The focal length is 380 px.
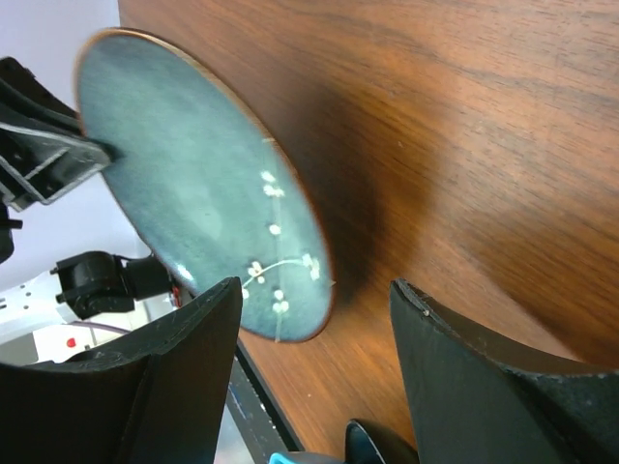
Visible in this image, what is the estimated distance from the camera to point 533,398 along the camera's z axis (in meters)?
0.050

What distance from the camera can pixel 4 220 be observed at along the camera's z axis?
13.99 inches

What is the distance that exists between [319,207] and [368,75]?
88mm

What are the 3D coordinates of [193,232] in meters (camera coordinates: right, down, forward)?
(-0.090, -0.004, 0.278)

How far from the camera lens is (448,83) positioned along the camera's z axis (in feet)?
0.499

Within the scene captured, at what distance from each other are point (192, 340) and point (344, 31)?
0.171 metres

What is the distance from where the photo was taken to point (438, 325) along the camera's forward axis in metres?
0.093

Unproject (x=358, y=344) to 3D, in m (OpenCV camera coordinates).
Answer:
(0.026, 0.068, 0.244)

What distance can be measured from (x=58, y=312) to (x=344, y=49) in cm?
49.5

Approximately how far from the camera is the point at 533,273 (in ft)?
0.459

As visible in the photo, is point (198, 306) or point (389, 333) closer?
point (198, 306)

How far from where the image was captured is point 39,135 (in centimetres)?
25.9

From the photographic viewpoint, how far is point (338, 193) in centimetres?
22.6

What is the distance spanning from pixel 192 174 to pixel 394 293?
0.166 metres

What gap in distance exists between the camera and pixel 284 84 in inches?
9.78

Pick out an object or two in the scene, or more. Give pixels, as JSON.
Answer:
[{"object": "plate", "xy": [193, 174]}]

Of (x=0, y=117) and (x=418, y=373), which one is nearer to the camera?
(x=418, y=373)

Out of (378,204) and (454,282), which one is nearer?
(454,282)
